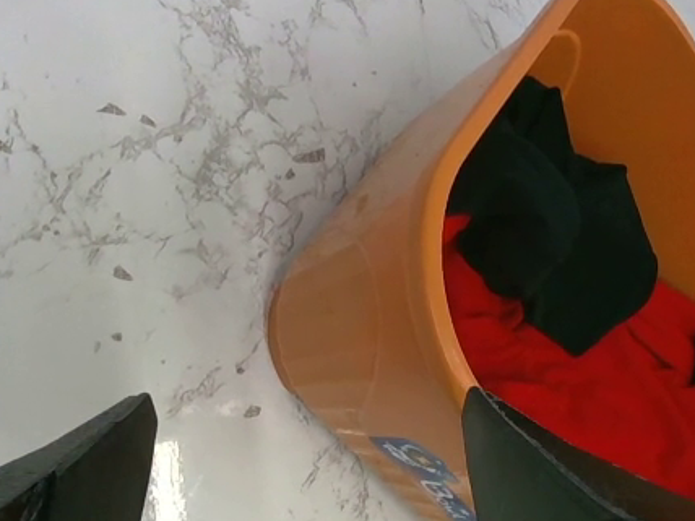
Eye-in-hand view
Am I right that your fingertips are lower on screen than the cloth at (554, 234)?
yes
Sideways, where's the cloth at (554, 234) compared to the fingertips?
right by 112 mm
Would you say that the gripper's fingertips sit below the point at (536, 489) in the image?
no
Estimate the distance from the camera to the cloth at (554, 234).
289 mm
